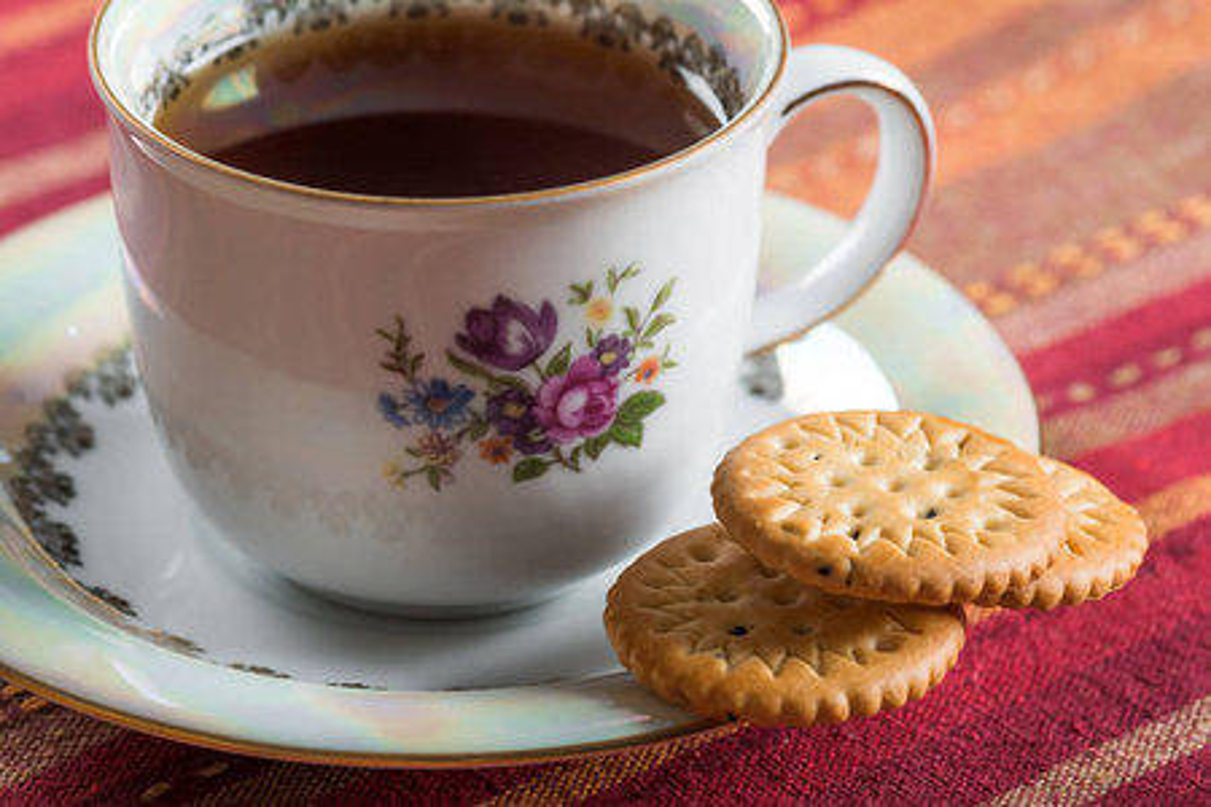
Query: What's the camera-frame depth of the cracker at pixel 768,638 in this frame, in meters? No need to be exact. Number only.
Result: 0.31
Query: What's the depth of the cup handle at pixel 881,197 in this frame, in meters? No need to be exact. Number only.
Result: 0.37
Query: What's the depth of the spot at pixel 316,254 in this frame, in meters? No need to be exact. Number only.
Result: 0.30
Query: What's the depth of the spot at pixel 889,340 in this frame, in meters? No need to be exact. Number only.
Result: 0.39
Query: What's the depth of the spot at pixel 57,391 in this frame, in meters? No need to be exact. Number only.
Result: 0.38
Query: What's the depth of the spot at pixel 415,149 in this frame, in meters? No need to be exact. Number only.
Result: 0.37
